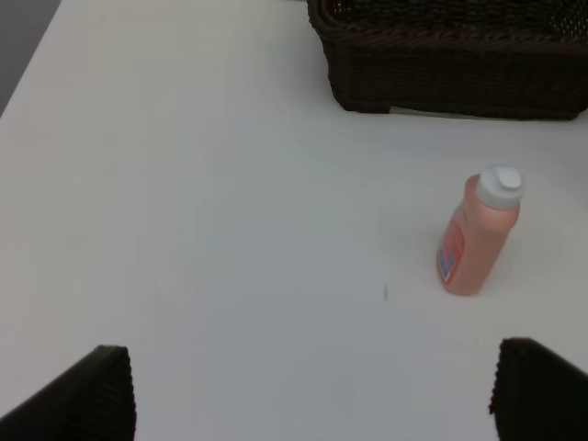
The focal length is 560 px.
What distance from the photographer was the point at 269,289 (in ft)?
1.35

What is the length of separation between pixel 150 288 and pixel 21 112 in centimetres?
23.5

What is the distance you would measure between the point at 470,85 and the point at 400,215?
13.4 centimetres

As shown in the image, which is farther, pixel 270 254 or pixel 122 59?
pixel 122 59

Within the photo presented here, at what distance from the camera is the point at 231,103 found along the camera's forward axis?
21.24 inches

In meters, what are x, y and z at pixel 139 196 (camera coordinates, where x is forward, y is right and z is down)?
(0.464, -0.133, -0.023)

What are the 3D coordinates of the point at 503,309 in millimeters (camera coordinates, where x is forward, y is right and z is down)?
(406, 148, 62)

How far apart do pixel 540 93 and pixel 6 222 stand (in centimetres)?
45.7

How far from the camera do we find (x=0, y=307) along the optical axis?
15.62 inches

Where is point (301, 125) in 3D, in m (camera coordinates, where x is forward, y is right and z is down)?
(0.523, 0.003, -0.092)

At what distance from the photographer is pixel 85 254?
428 millimetres

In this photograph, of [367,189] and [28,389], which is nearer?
[28,389]

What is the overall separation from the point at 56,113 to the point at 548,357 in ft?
1.68

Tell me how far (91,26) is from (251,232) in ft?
1.08

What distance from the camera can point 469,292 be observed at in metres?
0.41

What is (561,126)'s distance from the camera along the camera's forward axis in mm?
526

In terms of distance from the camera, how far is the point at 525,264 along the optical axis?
16.93 inches

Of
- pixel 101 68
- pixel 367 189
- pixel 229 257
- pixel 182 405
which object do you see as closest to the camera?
pixel 182 405

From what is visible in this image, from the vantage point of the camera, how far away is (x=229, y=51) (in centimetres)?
58.8

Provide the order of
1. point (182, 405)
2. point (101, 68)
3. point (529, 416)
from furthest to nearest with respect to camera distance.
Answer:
point (101, 68)
point (182, 405)
point (529, 416)

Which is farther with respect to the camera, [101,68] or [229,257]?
[101,68]

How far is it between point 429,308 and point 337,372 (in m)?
0.09

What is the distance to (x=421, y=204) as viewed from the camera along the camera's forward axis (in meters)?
0.47
